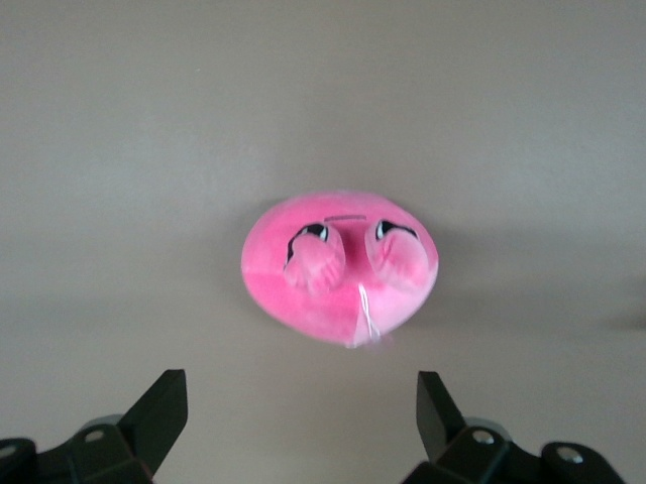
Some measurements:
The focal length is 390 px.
Would you say the spot at pixel 533,446 lies more than 80 centimetres from where the camera is? (yes/no)
No.

Locate the toy with one point.
341,265

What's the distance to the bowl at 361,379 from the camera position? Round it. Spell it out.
Not found.

